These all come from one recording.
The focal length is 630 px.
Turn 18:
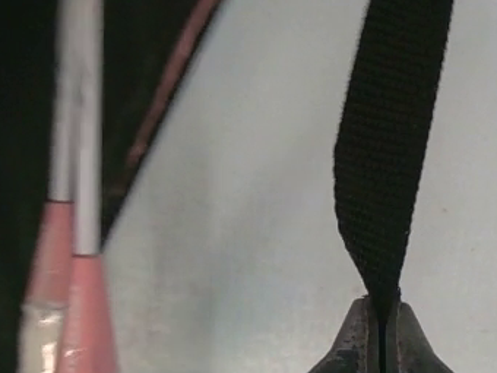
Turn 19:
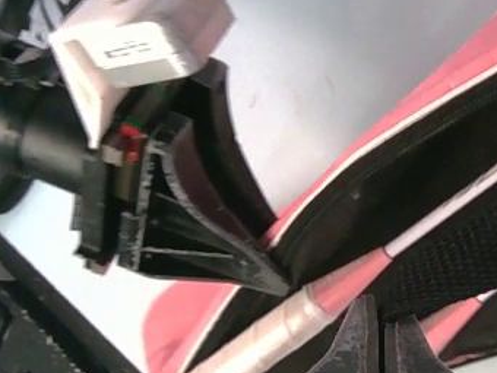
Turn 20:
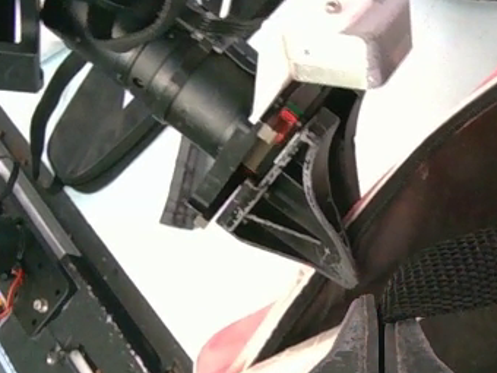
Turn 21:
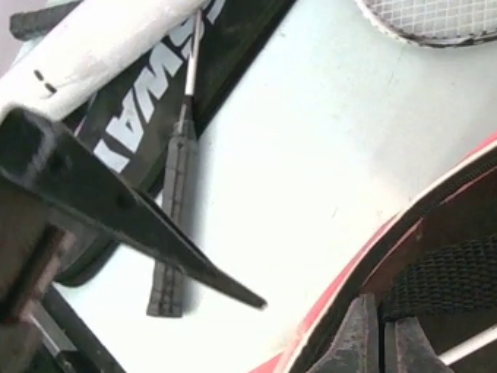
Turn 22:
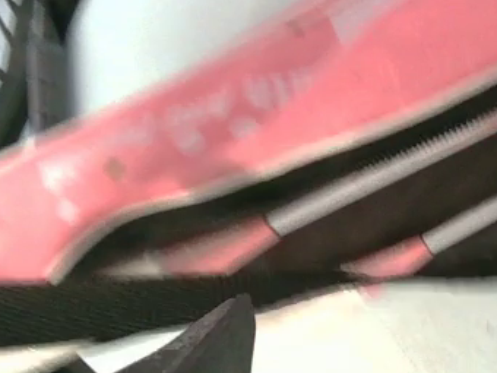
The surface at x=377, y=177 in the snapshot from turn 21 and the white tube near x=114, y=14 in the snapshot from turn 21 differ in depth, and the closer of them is the surface at x=377, y=177 in the snapshot from turn 21.
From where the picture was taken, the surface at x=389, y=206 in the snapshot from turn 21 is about 480 mm away.
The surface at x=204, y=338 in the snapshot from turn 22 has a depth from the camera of 116 mm.
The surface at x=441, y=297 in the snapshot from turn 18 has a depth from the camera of 269 mm.
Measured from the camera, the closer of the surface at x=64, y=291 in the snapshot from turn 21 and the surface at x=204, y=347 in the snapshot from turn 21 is the surface at x=204, y=347 in the snapshot from turn 21.
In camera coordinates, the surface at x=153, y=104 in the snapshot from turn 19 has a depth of 271 mm.
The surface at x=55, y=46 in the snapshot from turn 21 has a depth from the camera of 639 mm.
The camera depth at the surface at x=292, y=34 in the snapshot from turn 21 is 577 mm.
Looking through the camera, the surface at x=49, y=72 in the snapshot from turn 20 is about 756 mm away.
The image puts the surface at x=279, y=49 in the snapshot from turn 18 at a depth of 266 mm.
